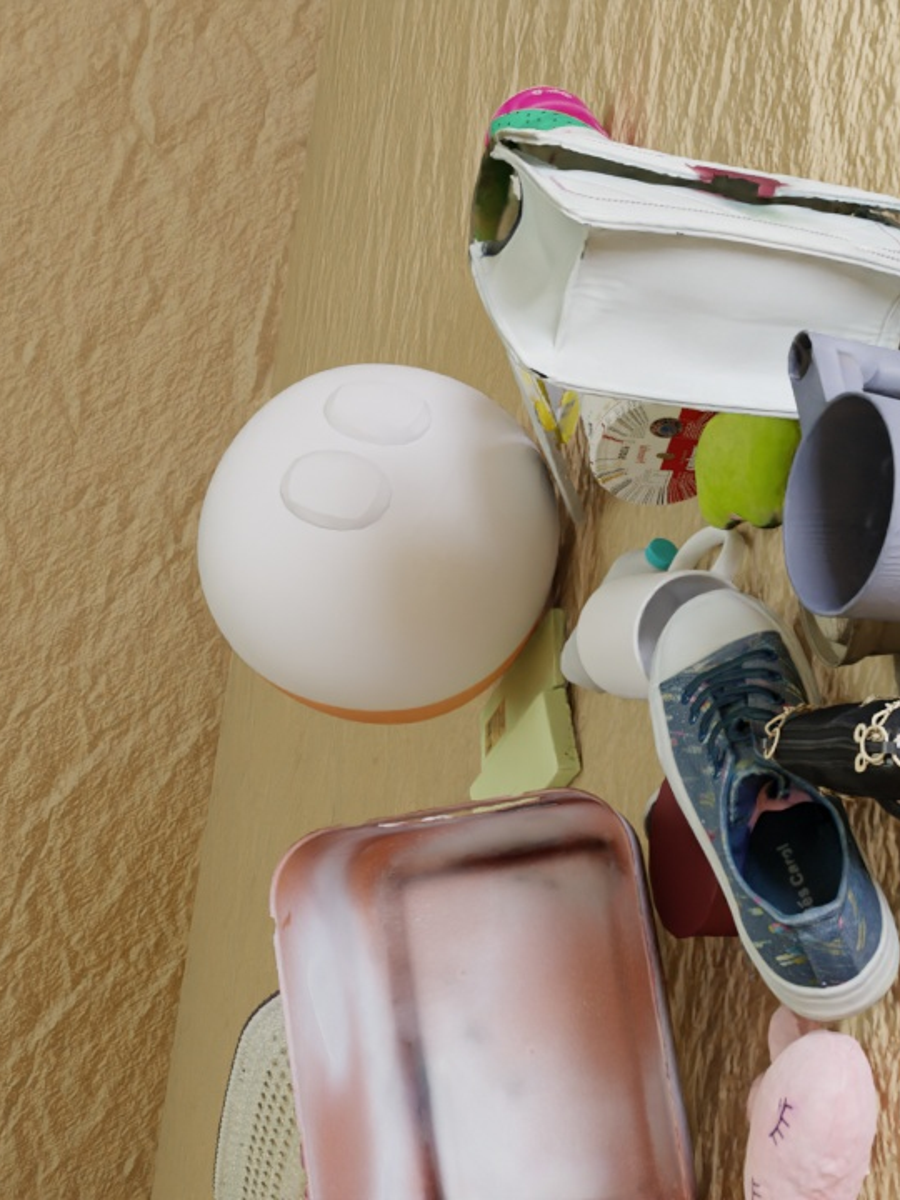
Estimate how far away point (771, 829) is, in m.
0.673
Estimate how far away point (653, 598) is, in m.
0.831
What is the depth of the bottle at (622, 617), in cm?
96.5
